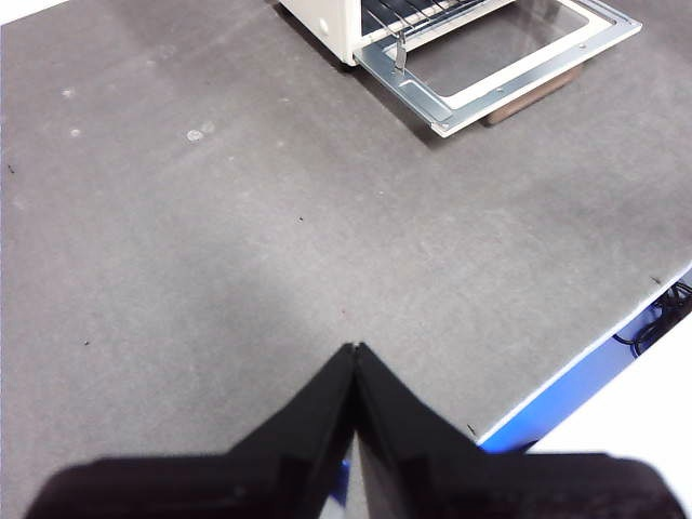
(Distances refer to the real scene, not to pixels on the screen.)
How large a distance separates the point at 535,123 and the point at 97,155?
0.482 metres

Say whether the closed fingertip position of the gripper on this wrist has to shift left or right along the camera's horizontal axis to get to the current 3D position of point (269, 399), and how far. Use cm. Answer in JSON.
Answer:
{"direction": "left", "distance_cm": 6.9}

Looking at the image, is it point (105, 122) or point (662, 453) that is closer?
point (662, 453)

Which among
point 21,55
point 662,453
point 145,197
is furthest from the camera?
point 21,55

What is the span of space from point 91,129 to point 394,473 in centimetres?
60.3

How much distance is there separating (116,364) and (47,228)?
0.177 m

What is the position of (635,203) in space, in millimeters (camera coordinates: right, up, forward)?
(274, 55, 481)

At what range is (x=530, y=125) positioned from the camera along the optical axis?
0.541 metres

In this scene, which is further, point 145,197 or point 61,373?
point 145,197

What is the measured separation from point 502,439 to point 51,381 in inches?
14.51

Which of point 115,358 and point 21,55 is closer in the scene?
point 115,358

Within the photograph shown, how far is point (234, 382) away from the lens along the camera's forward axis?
1.329 ft

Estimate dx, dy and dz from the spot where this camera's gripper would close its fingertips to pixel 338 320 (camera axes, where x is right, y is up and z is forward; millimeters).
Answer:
(-14, -23, 306)

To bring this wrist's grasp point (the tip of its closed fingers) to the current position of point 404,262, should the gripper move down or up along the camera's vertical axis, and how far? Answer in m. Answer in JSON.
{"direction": "up", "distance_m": 0.028}

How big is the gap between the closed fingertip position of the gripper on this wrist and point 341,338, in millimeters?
301

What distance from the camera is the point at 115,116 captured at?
0.572 metres

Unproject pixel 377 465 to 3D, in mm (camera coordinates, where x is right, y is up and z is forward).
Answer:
(4, -37, 90)

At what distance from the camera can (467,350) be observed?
16.18 inches

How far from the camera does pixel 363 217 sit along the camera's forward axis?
1.591 ft

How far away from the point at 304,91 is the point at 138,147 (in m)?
0.198

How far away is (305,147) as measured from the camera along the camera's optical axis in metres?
0.537

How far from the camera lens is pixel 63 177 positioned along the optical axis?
0.526 m

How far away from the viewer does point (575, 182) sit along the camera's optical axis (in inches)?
19.58

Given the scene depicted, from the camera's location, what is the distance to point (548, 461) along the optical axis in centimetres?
5.6

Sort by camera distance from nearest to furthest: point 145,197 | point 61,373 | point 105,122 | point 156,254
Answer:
point 61,373
point 156,254
point 145,197
point 105,122

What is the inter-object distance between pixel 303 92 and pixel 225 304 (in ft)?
0.929

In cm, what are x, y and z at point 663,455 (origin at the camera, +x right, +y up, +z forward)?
(22.6, -14.3, 36.0)
